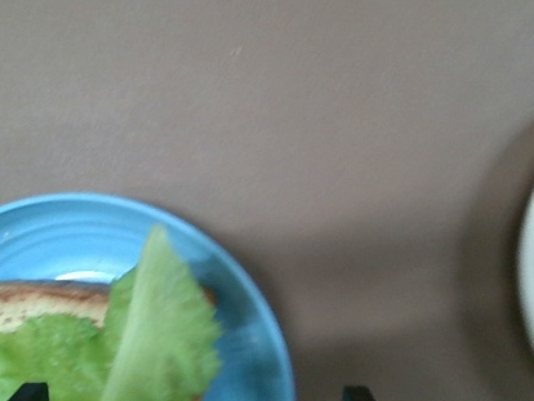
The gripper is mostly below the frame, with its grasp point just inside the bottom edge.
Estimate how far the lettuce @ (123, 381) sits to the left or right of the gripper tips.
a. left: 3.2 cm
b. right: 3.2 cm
a

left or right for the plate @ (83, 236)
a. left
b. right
a

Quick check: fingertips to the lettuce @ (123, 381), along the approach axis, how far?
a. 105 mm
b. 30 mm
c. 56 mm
b

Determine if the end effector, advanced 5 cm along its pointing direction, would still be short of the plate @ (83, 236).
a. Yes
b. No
a

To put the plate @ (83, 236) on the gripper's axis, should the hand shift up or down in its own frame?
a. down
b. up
b

